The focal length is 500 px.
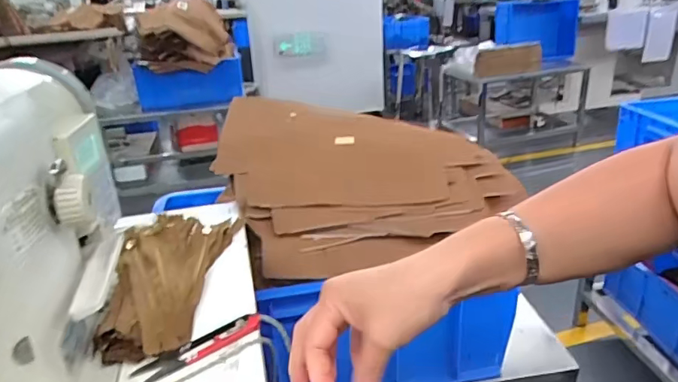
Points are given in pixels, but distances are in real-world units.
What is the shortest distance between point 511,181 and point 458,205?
0.093 meters

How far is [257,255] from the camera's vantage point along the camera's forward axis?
65.5cm

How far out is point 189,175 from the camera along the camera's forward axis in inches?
105.77

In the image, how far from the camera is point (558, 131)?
2.537m

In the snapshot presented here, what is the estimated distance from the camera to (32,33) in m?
1.872

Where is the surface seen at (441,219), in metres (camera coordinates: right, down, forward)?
(0.134, 0.037, 0.655)

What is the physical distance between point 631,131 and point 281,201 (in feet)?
3.006

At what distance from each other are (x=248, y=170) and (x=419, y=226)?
236 mm

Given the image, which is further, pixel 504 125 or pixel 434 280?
pixel 504 125

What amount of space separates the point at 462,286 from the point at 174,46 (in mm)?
1825

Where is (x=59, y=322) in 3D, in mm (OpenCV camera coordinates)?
(-206, 97, 375)

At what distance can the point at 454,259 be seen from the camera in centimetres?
34.9

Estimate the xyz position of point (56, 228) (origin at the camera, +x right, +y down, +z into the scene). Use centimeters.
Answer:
(-21.7, 2.9, 39.1)

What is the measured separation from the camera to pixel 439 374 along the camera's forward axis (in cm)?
70.1

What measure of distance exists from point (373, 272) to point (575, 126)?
2454 millimetres

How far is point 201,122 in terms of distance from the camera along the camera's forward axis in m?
2.533

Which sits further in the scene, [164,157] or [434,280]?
[164,157]

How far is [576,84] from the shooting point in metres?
2.580

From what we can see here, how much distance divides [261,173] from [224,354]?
29.5cm

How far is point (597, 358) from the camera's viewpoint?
1.313m

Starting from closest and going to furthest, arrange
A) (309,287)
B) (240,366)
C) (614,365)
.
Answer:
(240,366), (309,287), (614,365)

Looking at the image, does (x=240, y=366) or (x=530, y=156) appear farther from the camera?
(x=530, y=156)

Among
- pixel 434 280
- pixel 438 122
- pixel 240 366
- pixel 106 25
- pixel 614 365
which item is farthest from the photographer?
pixel 438 122
